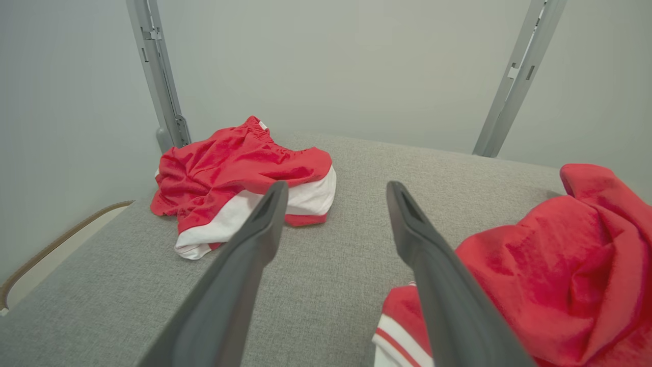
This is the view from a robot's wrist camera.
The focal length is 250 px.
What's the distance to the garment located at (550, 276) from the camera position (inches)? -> Approx. 6.7 in.
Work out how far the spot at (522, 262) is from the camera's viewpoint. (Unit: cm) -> Approx. 17.5 cm.
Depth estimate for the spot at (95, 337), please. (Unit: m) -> Approx. 0.171 m.
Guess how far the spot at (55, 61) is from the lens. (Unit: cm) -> Approx. 42.8 cm.
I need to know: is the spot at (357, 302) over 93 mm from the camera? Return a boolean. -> True
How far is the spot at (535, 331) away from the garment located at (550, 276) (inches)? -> Approx. 2.0 in.
